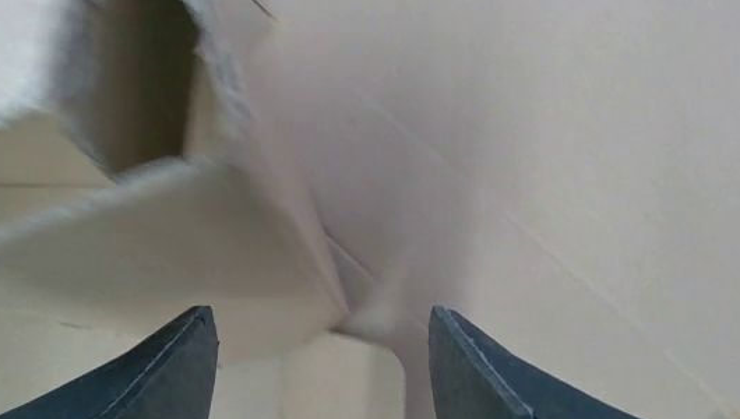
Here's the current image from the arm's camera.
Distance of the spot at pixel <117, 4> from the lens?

3.8 in

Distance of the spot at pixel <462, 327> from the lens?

4.9 in

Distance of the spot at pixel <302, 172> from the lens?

10.8 in

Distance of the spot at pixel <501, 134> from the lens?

10.9 in

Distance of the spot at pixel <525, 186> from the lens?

10.7 in

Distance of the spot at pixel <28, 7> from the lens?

3.2 in

